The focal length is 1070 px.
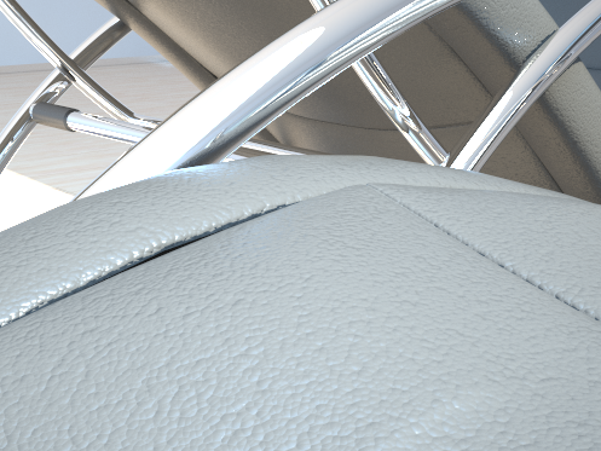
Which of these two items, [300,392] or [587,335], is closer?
[300,392]

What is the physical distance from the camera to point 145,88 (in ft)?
17.1

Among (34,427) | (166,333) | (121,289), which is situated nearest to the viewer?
(34,427)

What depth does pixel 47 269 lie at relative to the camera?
0.37m

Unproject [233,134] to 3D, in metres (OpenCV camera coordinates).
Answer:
(-0.03, -0.04, 0.52)

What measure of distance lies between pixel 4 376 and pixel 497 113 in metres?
0.75

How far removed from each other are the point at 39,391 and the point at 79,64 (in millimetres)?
1296

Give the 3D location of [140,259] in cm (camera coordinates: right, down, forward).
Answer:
(-6, 1, 38)

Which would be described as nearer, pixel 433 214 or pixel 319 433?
pixel 319 433

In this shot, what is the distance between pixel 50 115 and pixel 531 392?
4.12 ft

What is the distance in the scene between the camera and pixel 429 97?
1.20 metres

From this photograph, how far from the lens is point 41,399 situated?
0.30 m

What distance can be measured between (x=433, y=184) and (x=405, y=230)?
96mm

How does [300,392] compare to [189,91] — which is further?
[189,91]

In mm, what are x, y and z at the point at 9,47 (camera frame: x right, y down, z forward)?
(-1575, -959, 5849)

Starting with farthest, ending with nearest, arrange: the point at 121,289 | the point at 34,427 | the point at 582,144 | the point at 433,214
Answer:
the point at 582,144
the point at 433,214
the point at 121,289
the point at 34,427

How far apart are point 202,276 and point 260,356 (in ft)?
0.17

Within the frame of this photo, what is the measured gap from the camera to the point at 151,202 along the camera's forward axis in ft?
1.34

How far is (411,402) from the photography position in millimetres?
283

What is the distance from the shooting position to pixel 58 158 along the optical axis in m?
3.44

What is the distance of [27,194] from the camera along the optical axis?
116 inches

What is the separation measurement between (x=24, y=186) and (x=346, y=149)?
1790 mm

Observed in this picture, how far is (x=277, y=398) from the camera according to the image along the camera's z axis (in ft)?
0.94
